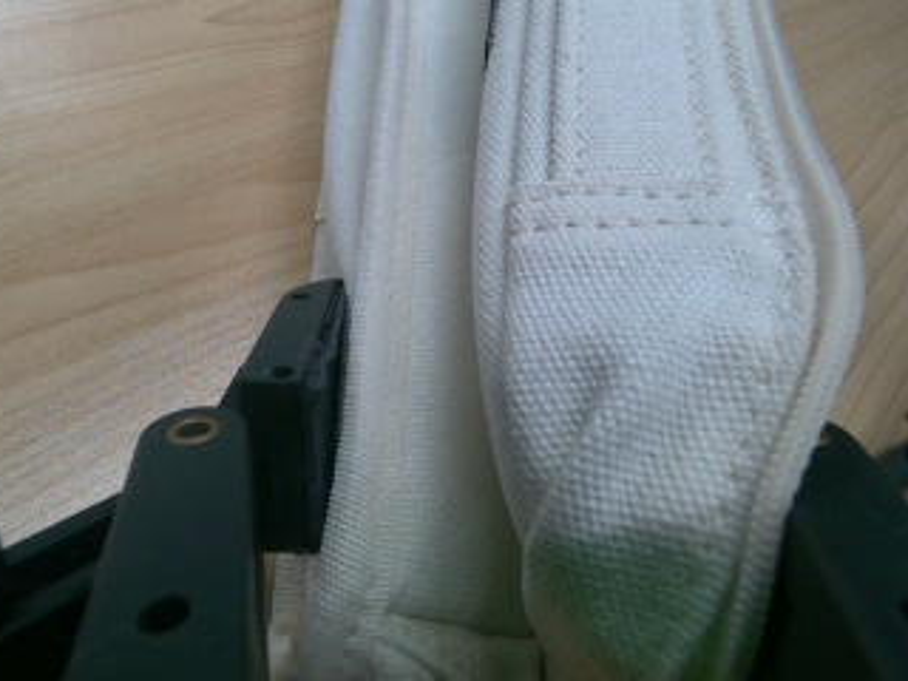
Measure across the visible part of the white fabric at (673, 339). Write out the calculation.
Real size ≈ 6.7 cm
Endpoints: (350, 339), (849, 339)
Size in the image = 849 − 350 = 499 px
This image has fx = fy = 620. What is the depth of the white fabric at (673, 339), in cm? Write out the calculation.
Distance = focal length × real size ÷ size in the image = 620 × 6.7 ÷ 499 = 8.3 cm
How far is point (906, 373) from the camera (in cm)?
19.3
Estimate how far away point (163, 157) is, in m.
0.15
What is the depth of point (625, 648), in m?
0.07
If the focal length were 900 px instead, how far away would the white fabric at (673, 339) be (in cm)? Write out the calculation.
Distance = focal length × real size ÷ size in the image = 900 × 6.7 ÷ 499 = 12.1 cm
